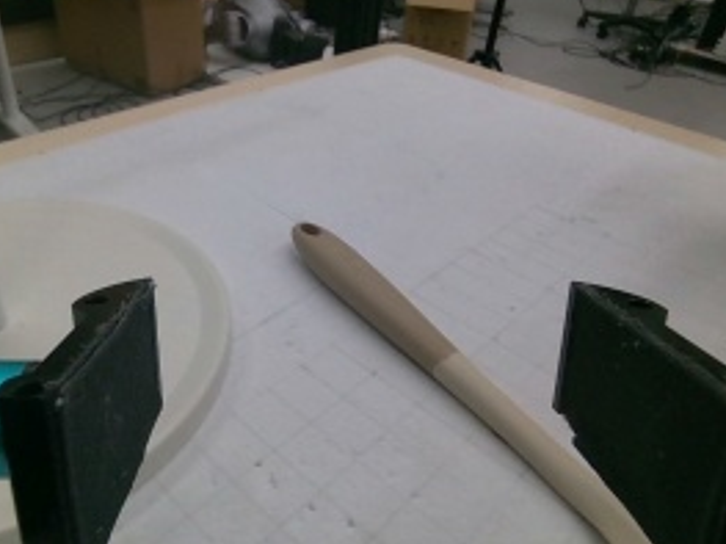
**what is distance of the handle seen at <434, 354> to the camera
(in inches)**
Roughly 10.1 in.

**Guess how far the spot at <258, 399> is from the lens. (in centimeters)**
Roughly 23.6 cm.

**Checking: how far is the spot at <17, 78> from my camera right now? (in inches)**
Roughly 84.0 in.

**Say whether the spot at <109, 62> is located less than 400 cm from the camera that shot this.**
Yes.

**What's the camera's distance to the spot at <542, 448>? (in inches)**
Roughly 8.9 in.

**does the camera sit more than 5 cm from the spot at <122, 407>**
Yes.

